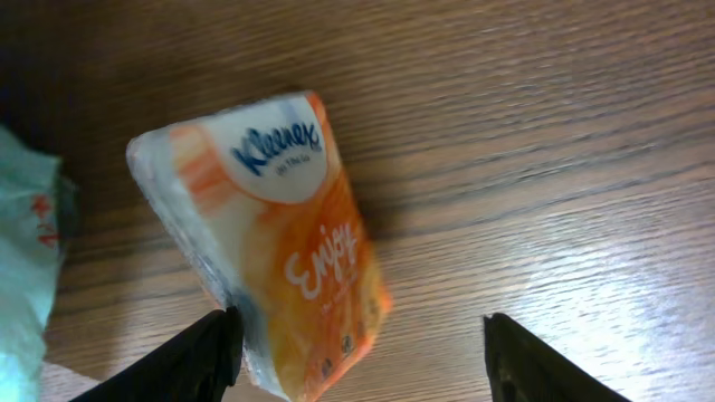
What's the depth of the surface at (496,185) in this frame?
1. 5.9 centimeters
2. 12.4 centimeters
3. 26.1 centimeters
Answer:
2.
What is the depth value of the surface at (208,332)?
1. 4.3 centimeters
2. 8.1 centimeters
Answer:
2.
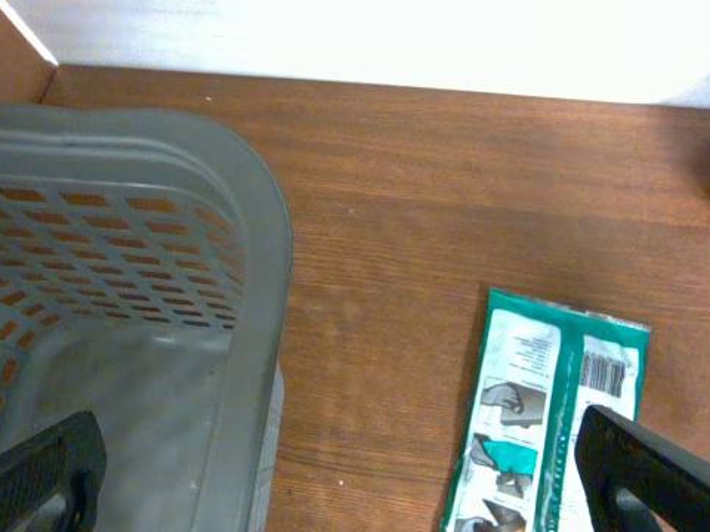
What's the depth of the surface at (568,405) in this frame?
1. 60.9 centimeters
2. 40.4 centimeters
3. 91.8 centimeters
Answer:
2.
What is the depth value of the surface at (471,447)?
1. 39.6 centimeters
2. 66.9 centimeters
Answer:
1.
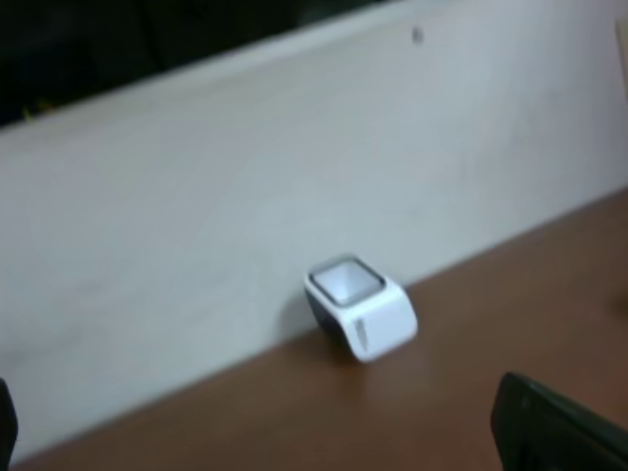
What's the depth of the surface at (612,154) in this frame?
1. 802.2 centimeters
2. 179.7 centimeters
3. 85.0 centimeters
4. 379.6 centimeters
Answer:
3.
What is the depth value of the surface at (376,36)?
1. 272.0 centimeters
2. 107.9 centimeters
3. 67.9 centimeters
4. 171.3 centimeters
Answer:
3.
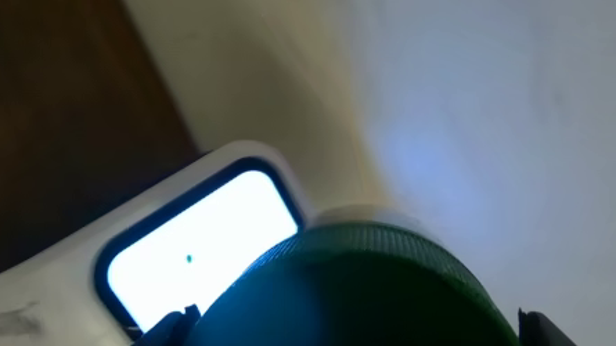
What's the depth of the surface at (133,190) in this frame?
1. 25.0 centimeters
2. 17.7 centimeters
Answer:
1.
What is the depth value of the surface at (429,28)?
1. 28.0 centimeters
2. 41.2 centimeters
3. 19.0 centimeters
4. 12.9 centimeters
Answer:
3.
